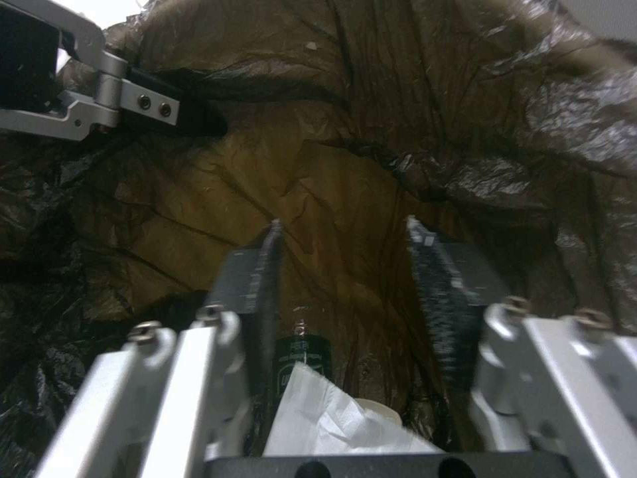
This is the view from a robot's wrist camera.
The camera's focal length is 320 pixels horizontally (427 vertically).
<question>Judging from the image, how far is the surface at [56, 28] from the surface at [99, 44]? I need it in cm.</question>
<answer>1.6 cm</answer>
<question>From where this photo was taken, how far away is the surface at [56, 28]? I need it in cm.</question>
<answer>15.0 cm</answer>
<question>From where this photo was taken, how far away is the surface at [99, 44]? I need it in cm.</question>
<answer>16.0 cm</answer>
